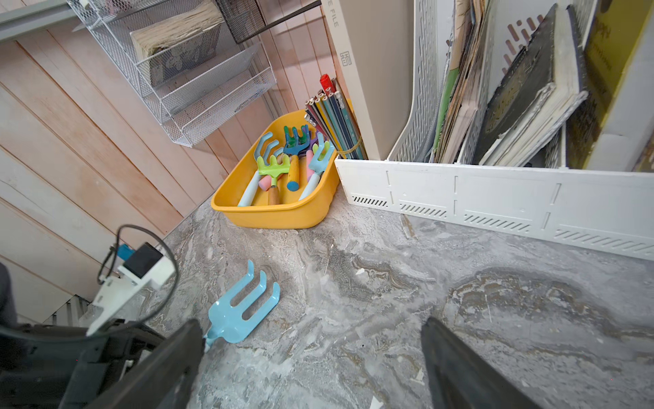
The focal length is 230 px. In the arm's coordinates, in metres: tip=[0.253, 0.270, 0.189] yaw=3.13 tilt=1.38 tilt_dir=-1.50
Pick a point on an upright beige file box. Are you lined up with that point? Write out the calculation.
Upright beige file box: pixel (368, 89)
Going straight down, the gripper lands: below the image
Error right in the image ≈ 0.068 m
Error up in the image ≈ 0.249 m
Image right, in the arm's axes = (cos(yaw), sin(yaw)) = (cos(3.13), sin(3.13)) = (-1.000, 0.012)
Image up, in the arm's axes = (-sin(yaw), cos(yaw)) = (-0.012, -1.000)
Move = error right × image right + error up × image up = 0.068 × (-1.000, 0.012) + 0.249 × (-0.012, -1.000) = (-0.071, -0.248) m
Target = tip + move = (0.253, 0.270) + (-0.071, -0.248) = (0.182, 0.022) m
Length of the move = √((-0.071)² + (-0.248)²) = 0.258 m
Lined up (within 0.02 m)? 0.258 ≥ 0.02, so no
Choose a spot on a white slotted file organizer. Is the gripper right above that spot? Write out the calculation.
White slotted file organizer: pixel (495, 198)
Going straight down, the gripper lands: below the image
Error right in the image ≈ 0.165 m
Error up in the image ≈ 0.161 m
Image right, in the arm's axes = (cos(yaw), sin(yaw)) = (cos(3.13), sin(3.13)) = (-1.000, 0.012)
Image up, in the arm's axes = (-sin(yaw), cos(yaw)) = (-0.012, -1.000)
Move = error right × image right + error up × image up = 0.165 × (-1.000, 0.012) + 0.161 × (-0.012, -1.000) = (-0.167, -0.159) m
Target = tip + move = (0.253, 0.270) + (-0.167, -0.159) = (0.086, 0.111) m
Length of the move = √((-0.167)² + (-0.159)²) = 0.231 m
Lined up (within 0.02 m)? 0.231 ≥ 0.02, so no
